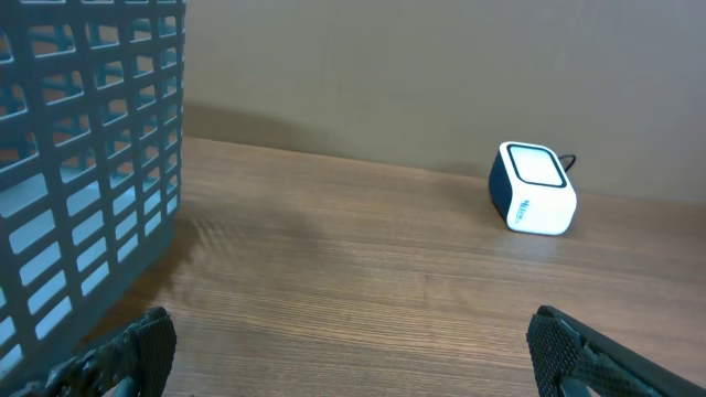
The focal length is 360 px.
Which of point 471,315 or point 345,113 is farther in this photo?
point 345,113

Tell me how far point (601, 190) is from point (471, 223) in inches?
12.86

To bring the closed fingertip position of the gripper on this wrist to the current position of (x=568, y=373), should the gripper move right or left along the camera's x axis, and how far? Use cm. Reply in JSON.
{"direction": "right", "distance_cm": 4.9}

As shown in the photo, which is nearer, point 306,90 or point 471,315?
point 471,315

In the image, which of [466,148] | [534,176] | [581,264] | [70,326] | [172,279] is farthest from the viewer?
[466,148]

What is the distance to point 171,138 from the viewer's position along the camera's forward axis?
315 mm

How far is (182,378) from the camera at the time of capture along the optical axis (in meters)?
0.25

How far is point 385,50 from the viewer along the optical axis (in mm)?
539

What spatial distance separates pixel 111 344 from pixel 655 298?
51.2 cm

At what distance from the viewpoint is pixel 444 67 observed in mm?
548

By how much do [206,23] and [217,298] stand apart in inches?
16.64

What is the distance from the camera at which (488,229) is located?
0.48m

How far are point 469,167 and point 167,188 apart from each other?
48.1cm

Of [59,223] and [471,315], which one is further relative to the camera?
[471,315]

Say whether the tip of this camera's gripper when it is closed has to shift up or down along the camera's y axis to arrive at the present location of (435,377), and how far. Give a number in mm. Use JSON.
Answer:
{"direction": "down", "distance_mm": 105}

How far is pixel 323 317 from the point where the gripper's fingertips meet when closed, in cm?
23.1

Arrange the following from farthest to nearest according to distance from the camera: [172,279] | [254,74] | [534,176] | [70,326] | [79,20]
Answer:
[254,74] > [534,176] > [172,279] > [70,326] > [79,20]

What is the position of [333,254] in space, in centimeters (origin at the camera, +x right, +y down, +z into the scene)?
(-2.3, 6.0, 39.2)

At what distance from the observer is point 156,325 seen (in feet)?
0.28

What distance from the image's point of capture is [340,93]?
0.57 meters

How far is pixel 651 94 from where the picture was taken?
1.816 ft

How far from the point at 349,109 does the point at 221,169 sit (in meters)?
0.22

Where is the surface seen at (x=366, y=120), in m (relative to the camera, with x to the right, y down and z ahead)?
(0.020, -0.130, 0.594)

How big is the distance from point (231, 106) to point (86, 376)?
58.0cm

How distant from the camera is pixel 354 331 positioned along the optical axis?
0.30 meters

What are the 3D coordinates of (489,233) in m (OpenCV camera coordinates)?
(0.177, 0.044, 0.470)

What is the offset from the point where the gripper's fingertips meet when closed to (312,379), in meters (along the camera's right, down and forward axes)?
(-0.030, 0.099, 0.167)
